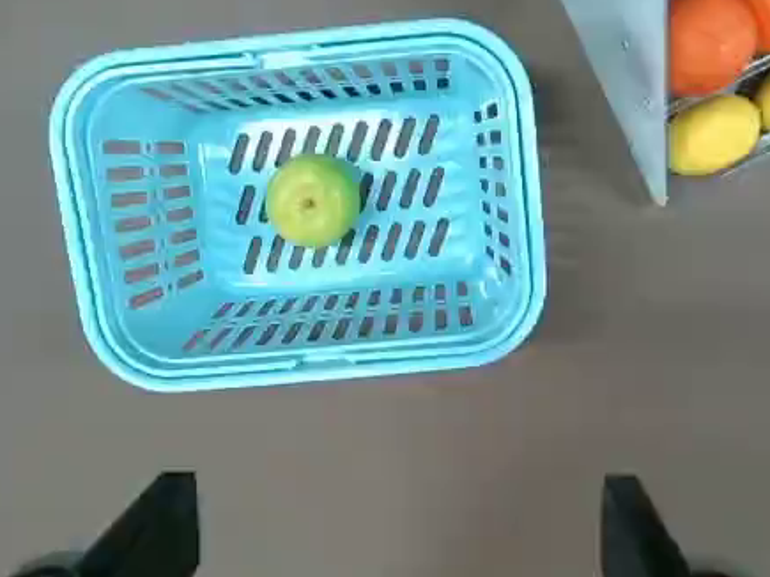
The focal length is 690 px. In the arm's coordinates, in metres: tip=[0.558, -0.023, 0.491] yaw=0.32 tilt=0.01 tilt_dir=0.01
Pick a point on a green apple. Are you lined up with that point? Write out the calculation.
Green apple: pixel (310, 200)
Where the gripper would land: (434, 248)
Offset right in the picture ≈ -0.102 m
Offset up in the picture ≈ 0.048 m
Picture right, in the arm's axes = (cos(yaw), sin(yaw)) = (cos(0.32), sin(0.32)) = (0.949, 0.315)
Picture up, in the arm's axes = (-sin(yaw), cos(yaw)) = (-0.315, 0.949)
Move = offset right · picture right + offset up · picture up = -0.102 · (0.949, 0.315) + 0.048 · (-0.315, 0.949) = (-0.112, 0.013) m
Goal = tip + move = (0.558, -0.023) + (-0.112, 0.013) = (0.446, -0.010) m
Distance to move = √((-0.112)² + 0.013²) = 0.113 m
Lined up (within 0.02 m)? 0.113 ≥ 0.02, so no
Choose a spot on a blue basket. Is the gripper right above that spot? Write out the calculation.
Blue basket: pixel (523, 207)
Where the gripper would land: (434, 248)
Offset right in the picture ≈ 0.062 m
Offset up in the picture ≈ 0.047 m
Picture right, in the arm's axes = (cos(yaw), sin(yaw)) = (cos(0.32), sin(0.32)) = (0.949, 0.315)
Picture up, in the arm's axes = (-sin(yaw), cos(yaw)) = (-0.315, 0.949)
Move = offset right · picture right + offset up · picture up = 0.062 · (0.949, 0.315) + 0.047 · (-0.315, 0.949) = (0.044, 0.064) m
Goal = tip + move = (0.558, -0.023) + (0.044, 0.064) = (0.602, 0.041) m
Distance to move = √(0.044² + 0.064²) = 0.078 m
Lined up (within 0.02 m)? 0.078 ≥ 0.02, so no
